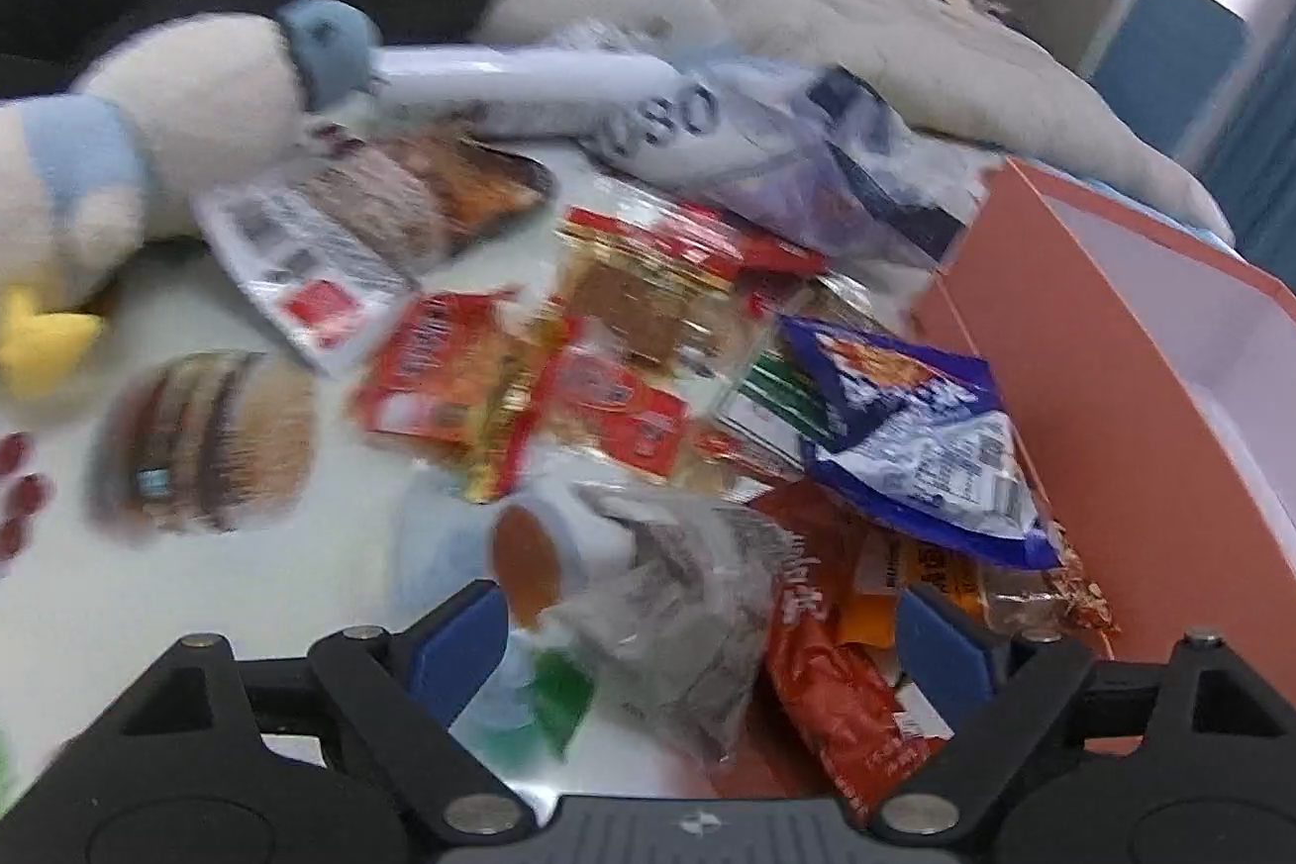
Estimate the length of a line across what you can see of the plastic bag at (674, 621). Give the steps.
True size ≈ 6.1 cm
Edges: (575, 596), (765, 644)
Size in pixels = √((765 − 575)² + (644 − 596)²) = 196 px
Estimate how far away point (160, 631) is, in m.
0.187
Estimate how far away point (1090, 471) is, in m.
0.287
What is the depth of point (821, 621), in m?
0.253
